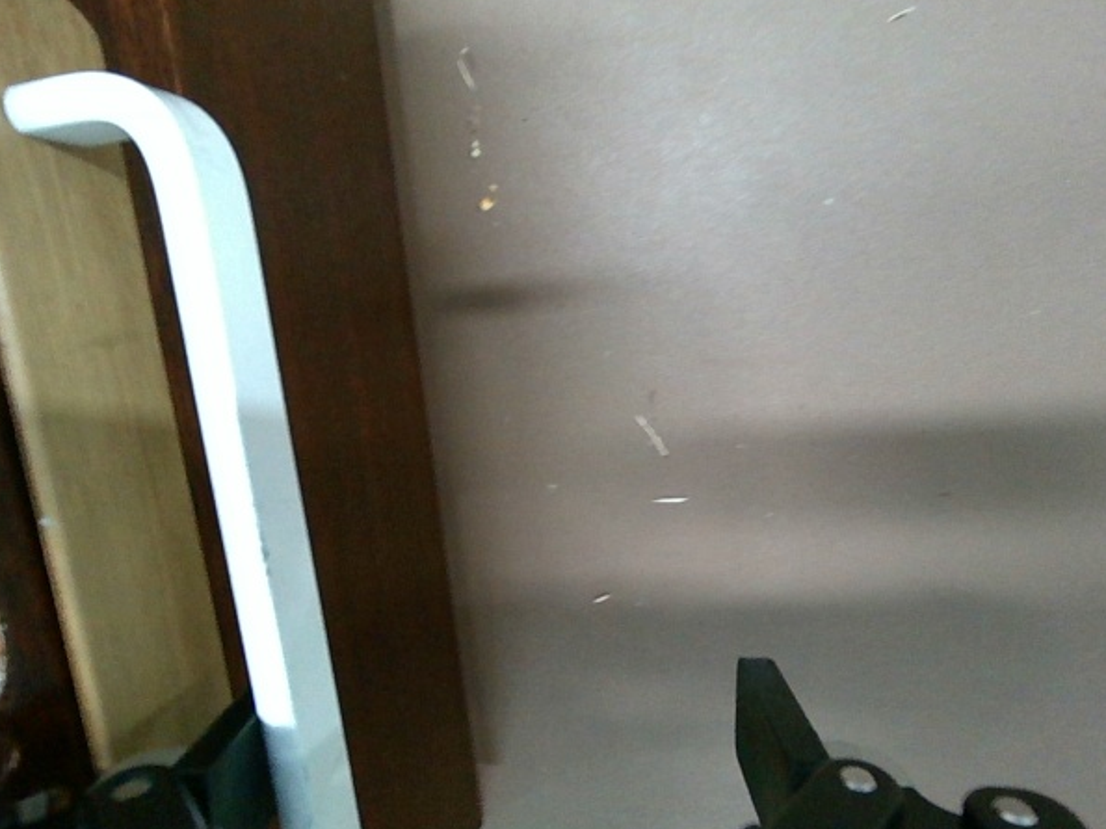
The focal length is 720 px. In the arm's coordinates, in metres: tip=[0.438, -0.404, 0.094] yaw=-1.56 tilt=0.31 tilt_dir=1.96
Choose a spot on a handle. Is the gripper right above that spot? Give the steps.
Handle: at (92, 106)
Spot straight below the gripper: (623, 520)
Error right in the picture ≈ -0.058 m
Error up in the picture ≈ 0.121 m
Picture right, in the arm's axes = (cos(yaw), sin(yaw)) = (cos(-1.56), sin(-1.56)) = (0.011, -1.000)
Picture up, in the arm's axes = (-sin(yaw), cos(yaw)) = (1.000, 0.011)
Move = error right × picture right + error up × picture up = -0.058 × (0.011, -1.000) + 0.121 × (1.000, 0.011) = (0.120, 0.059) m
Goal = tip + move = (0.438, -0.404) + (0.120, 0.059) = (0.558, -0.345) m
Distance to move = √(0.120² + 0.059²) = 0.134 m
Lined up (within 0.02 m)? 0.134 ≥ 0.02, so no
